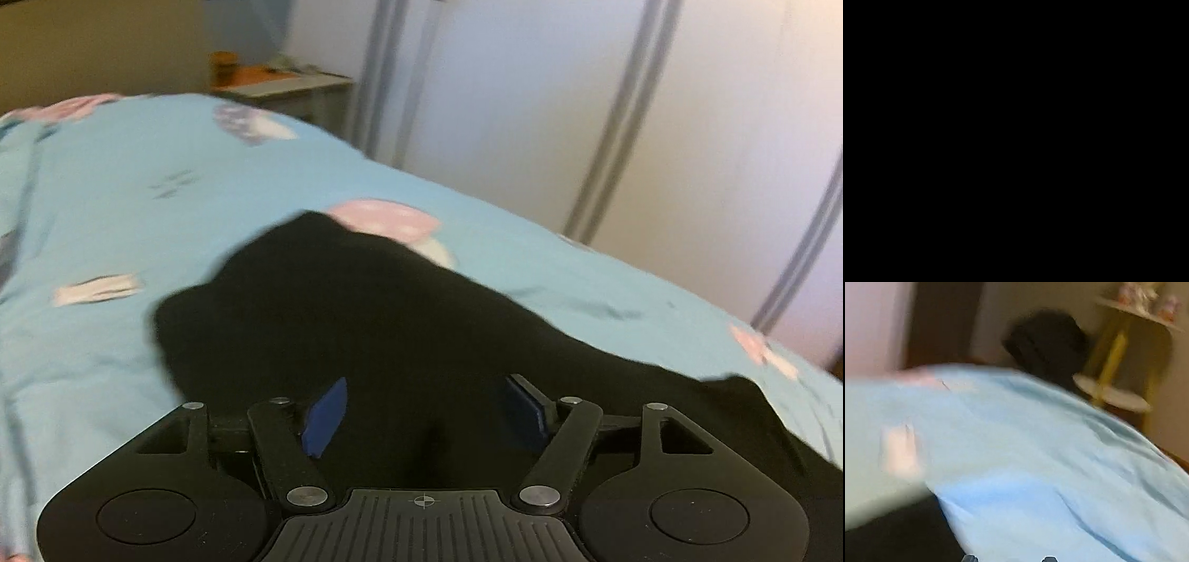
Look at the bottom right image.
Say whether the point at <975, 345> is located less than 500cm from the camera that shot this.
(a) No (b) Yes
b
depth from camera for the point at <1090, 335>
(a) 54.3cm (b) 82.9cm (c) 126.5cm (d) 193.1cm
d
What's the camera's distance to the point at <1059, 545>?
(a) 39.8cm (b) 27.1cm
b
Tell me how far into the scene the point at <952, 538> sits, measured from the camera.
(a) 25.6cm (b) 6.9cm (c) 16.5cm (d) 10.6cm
a
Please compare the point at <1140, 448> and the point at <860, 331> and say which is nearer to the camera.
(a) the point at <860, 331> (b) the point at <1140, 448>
b
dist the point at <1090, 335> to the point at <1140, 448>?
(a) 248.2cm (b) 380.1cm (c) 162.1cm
c
